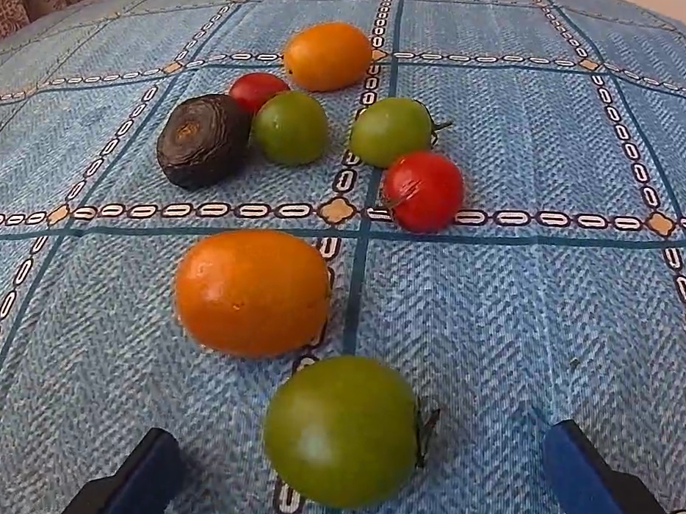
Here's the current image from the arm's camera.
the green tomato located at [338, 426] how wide Just about 3.3 centimeters.
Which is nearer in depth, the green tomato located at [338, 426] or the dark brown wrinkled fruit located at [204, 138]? Closer: the green tomato
